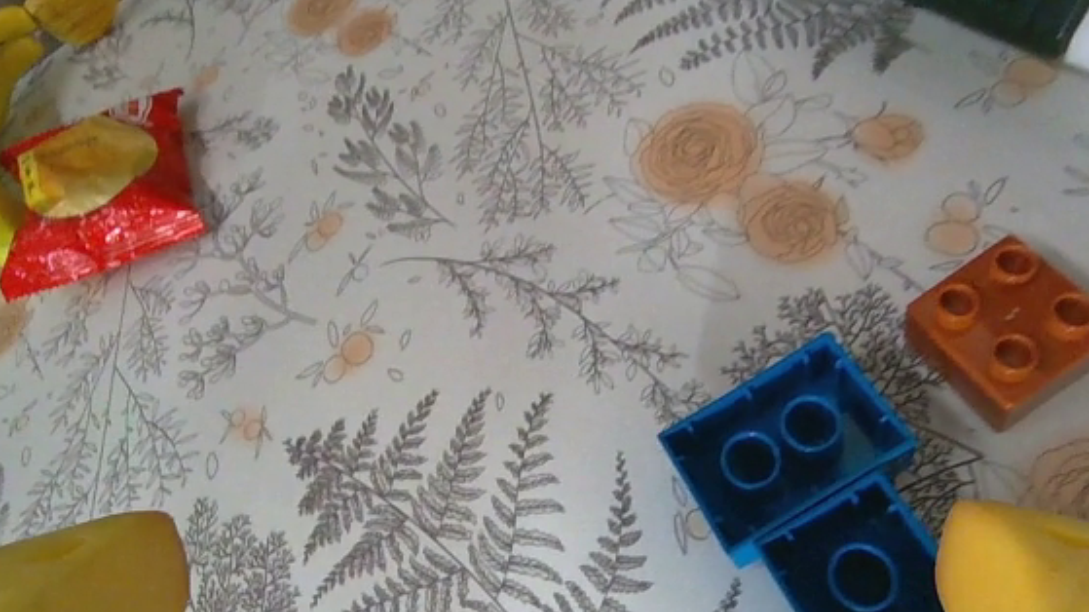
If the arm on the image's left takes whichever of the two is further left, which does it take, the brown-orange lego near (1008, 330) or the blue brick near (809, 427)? the blue brick
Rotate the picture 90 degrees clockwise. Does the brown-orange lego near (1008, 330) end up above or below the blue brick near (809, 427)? below
